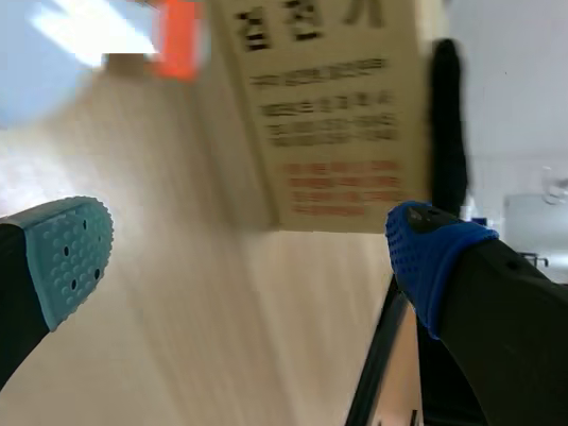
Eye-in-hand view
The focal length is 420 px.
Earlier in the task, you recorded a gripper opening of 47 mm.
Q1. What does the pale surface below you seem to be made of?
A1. It seems to be made of wood or a wood-effect laminate.

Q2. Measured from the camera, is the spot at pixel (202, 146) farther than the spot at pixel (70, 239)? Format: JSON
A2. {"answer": true}

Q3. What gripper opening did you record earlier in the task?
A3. I recorded a gripper opening of 47 mm.

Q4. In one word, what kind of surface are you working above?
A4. Tabletop

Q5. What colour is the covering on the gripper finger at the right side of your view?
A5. The covering on the right finger is bright blue.

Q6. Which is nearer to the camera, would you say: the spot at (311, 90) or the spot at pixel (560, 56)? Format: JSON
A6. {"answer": "spot at (311, 90)"}

